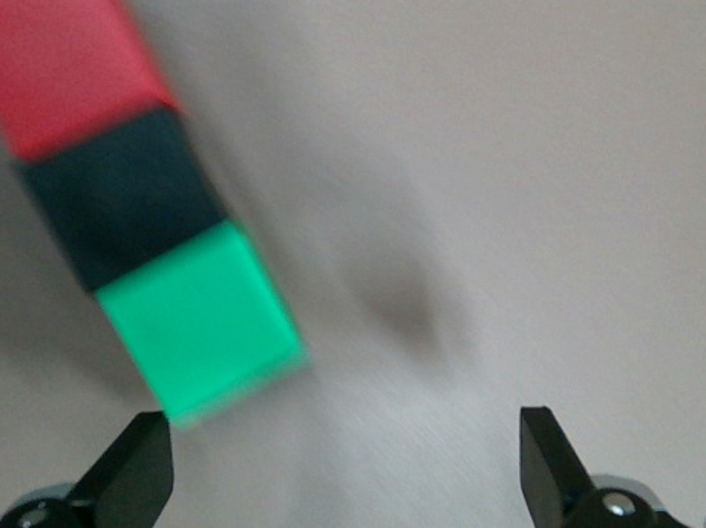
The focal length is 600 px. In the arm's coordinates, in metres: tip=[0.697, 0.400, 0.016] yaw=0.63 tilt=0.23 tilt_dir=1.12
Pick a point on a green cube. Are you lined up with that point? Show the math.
Green cube: at (202, 320)
Spot straight below the gripper: (337, 396)
Error right in the picture ≈ -0.036 m
Error up in the picture ≈ 0.034 m
Picture right, in the arm's axes = (cos(yaw), sin(yaw)) = (cos(0.63), sin(0.63)) = (0.808, 0.589)
Picture up, in the arm's axes = (-sin(yaw), cos(yaw)) = (-0.589, 0.808)
Move = error right · picture right + error up · picture up = -0.036 · (0.808, 0.589) + 0.034 · (-0.589, 0.808) = (-0.049, 0.006) m
Target = tip + move = (0.697, 0.400) + (-0.049, 0.006) = (0.648, 0.406) m
Distance to move = √((-0.049)² + 0.006²) = 0.049 m
Lined up (within 0.02 m)? 0.049 ≥ 0.02, so no
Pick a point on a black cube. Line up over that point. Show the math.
Black cube: at (121, 201)
Spot straight below the gripper: (337, 396)
Error right in the picture ≈ -0.052 m
Error up in the picture ≈ 0.060 m
Picture right, in the arm's axes = (cos(yaw), sin(yaw)) = (cos(0.63), sin(0.63)) = (0.808, 0.589)
Picture up, in the arm's axes = (-sin(yaw), cos(yaw)) = (-0.589, 0.808)
Move = error right · picture right + error up · picture up = -0.052 · (0.808, 0.589) + 0.060 · (-0.589, 0.808) = (-0.077, 0.018) m
Target = tip + move = (0.697, 0.400) + (-0.077, 0.018) = (0.620, 0.418) m
Distance to move = √((-0.077)² + 0.018²) = 0.079 m
Lined up already (within 0.02 m)? 0.079 ≥ 0.02, so no
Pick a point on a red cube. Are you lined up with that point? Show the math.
Red cube: at (46, 57)
Spot straight below the gripper: (337, 396)
Error right in the picture ≈ -0.067 m
Error up in the picture ≈ 0.092 m
Picture right, in the arm's axes = (cos(yaw), sin(yaw)) = (cos(0.63), sin(0.63)) = (0.808, 0.589)
Picture up, in the arm's axes = (-sin(yaw), cos(yaw)) = (-0.589, 0.808)
Move = error right · picture right + error up · picture up = -0.067 · (0.808, 0.589) + 0.092 · (-0.589, 0.808) = (-0.108, 0.035) m
Target = tip + move = (0.697, 0.400) + (-0.108, 0.035) = (0.589, 0.435) m
Distance to move = √((-0.108)² + 0.035²) = 0.114 m
Lined up (within 0.02 m)? 0.114 ≥ 0.02, so no
